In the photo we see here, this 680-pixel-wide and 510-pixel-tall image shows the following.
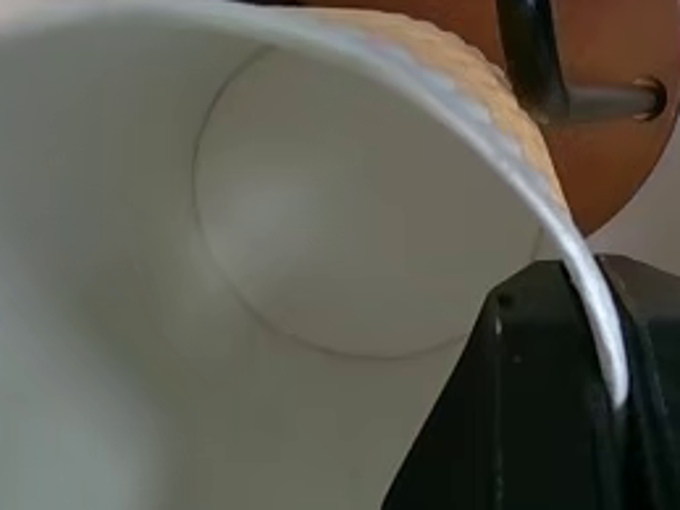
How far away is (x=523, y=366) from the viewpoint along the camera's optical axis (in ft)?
0.229

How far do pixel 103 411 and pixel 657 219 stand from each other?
0.155m

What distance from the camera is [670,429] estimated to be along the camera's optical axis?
2.54 inches

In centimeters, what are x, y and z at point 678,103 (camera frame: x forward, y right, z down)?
(23.4, 7.9, -3.5)

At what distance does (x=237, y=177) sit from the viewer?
6.04 inches

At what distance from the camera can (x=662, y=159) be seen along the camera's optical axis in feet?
0.775

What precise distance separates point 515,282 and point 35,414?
57 millimetres

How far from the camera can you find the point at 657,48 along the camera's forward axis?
0.763ft

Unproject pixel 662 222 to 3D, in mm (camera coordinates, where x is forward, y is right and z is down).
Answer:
(239, 76, -8)

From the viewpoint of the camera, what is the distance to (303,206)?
153 millimetres

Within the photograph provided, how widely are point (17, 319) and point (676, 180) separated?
169 millimetres

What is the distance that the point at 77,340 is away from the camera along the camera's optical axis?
12.5 centimetres

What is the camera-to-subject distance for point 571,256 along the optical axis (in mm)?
75

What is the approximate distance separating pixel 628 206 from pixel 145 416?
145 millimetres

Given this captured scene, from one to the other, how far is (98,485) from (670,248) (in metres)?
0.162

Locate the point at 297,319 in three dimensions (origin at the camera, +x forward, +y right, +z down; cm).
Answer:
(15.9, -0.6, 1.0)

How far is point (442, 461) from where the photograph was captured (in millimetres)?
66

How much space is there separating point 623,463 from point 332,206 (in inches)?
3.48
